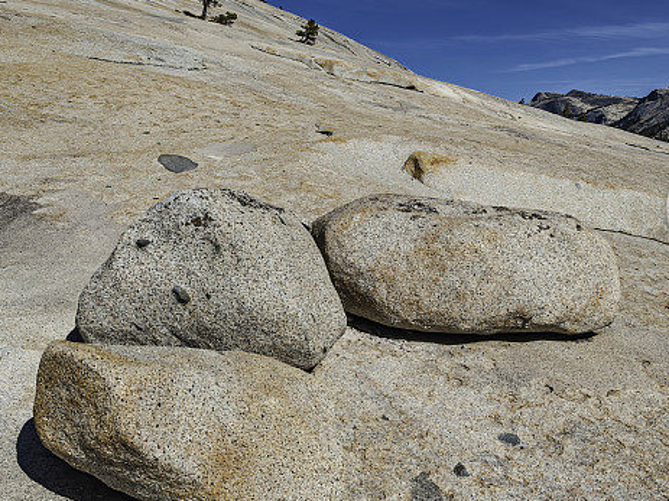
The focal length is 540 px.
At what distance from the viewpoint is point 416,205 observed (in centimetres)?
814

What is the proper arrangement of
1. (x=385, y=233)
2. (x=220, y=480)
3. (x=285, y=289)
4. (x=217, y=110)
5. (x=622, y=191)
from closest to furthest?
(x=220, y=480)
(x=285, y=289)
(x=385, y=233)
(x=622, y=191)
(x=217, y=110)

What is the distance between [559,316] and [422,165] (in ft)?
28.3

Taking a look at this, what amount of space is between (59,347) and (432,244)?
14.7 ft

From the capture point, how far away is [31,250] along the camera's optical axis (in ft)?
35.1

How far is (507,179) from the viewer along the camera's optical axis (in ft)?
48.7

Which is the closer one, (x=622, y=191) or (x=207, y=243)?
(x=207, y=243)

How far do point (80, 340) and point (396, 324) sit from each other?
402cm

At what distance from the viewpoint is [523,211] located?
26.9 ft

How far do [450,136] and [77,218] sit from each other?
41.8ft

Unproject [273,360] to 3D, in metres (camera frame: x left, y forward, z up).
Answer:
(0.62, 6.17, -1.18)

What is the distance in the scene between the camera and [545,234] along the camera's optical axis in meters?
7.67

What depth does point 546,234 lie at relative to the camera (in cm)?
767

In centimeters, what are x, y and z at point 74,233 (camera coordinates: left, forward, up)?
(502, 1142, 39)

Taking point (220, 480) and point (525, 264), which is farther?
point (525, 264)

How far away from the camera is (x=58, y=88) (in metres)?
20.6

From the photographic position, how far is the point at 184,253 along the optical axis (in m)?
6.60

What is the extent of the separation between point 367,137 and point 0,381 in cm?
1291

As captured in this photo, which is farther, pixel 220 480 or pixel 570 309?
pixel 570 309

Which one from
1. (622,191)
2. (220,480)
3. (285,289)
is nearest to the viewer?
(220,480)

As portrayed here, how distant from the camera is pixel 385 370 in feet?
23.7

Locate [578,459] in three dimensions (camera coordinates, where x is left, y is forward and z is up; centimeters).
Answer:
(-258, 554, -219)

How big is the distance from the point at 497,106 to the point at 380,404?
122ft
